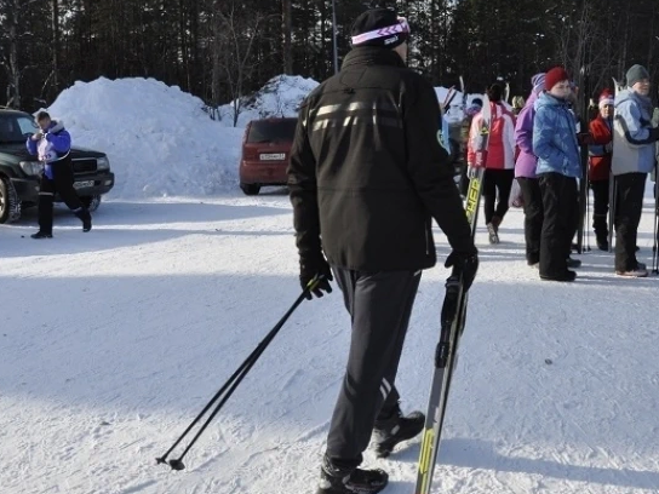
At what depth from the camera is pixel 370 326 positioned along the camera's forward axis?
128 inches

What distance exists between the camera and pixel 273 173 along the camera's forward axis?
17.0m

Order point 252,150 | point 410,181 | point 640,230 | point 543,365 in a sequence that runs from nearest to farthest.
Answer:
point 410,181 → point 543,365 → point 640,230 → point 252,150

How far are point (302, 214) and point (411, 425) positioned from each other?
1.19 meters

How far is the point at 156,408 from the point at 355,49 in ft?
7.76

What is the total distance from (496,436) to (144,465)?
169 cm

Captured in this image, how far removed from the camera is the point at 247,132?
1776cm

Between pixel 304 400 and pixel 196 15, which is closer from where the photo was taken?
pixel 304 400

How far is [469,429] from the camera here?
13.3 feet

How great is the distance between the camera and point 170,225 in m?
12.3

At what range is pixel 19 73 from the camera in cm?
3603

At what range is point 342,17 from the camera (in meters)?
42.6

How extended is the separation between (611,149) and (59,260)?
6344 millimetres

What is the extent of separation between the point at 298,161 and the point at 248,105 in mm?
28351

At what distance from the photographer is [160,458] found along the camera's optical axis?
3.80 meters

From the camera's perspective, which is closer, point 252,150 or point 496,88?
point 496,88

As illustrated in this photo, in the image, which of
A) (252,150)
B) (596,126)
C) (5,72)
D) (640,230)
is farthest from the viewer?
(5,72)

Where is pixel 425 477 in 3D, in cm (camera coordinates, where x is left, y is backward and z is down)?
(-35, -293, 85)

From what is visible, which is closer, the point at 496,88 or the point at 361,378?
the point at 361,378

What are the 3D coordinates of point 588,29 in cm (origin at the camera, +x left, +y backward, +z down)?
(-1257, -3835, -1058)

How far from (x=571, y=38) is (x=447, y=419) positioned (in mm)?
38167

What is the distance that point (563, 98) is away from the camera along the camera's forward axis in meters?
7.19

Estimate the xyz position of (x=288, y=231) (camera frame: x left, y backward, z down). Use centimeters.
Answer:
(55, -1117, -21)
